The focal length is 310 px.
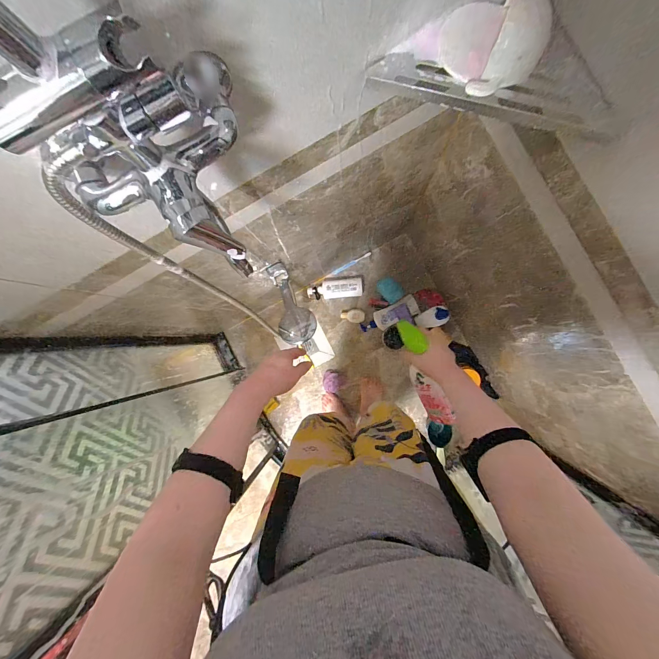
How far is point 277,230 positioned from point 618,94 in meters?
0.582

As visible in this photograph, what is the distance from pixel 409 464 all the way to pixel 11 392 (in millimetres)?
718

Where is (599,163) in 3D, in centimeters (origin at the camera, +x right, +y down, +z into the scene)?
(36.3, -22.2, 41.9)

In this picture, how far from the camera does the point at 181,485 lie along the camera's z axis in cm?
32.7

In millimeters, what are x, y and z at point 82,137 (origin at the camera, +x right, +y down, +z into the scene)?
(-192, -150, 243)

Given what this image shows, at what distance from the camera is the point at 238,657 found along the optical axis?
20.9cm

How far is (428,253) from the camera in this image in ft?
4.404

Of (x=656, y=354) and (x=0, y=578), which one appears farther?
(x=656, y=354)

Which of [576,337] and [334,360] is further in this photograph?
[334,360]

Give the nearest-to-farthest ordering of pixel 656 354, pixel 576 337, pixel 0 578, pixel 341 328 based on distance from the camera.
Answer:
pixel 0 578
pixel 656 354
pixel 576 337
pixel 341 328

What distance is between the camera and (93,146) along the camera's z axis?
0.816 ft

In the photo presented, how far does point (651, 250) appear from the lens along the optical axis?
41.7 centimetres

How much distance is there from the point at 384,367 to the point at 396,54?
110.1 centimetres

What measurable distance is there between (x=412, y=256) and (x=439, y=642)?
1.318 m

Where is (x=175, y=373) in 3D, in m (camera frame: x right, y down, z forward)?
(-0.531, 0.153, 1.075)

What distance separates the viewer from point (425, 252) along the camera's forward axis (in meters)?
1.354

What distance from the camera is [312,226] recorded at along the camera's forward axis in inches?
31.34

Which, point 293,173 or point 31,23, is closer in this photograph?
point 31,23

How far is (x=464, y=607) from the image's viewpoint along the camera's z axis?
216 millimetres

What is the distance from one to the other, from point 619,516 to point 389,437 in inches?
22.71

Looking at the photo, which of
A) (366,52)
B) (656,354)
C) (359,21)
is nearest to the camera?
(359,21)

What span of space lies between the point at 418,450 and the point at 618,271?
0.443 meters

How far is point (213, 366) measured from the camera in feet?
4.389
